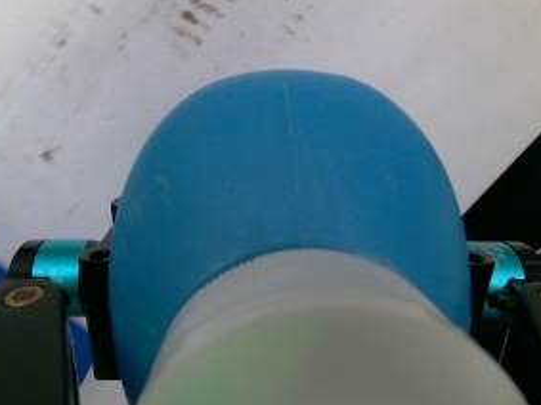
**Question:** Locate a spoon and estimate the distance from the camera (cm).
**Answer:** Not in the image

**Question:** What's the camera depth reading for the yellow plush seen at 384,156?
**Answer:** No yellow plush in view

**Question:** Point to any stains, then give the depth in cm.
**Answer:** 194,10, 27.2 centimeters

